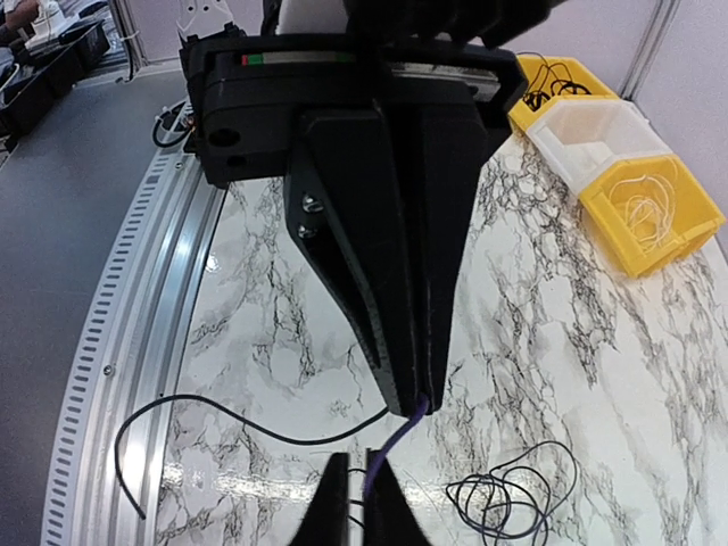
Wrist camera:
Of the spot at (553,163) and the spot at (521,415), the more distant from the viewpoint is the spot at (553,163).
The spot at (26,147) has a depth from the camera of 52.1 centimeters.
From the camera's viewpoint, the closer of the spot at (322,113) and the spot at (455,362) is the spot at (322,113).
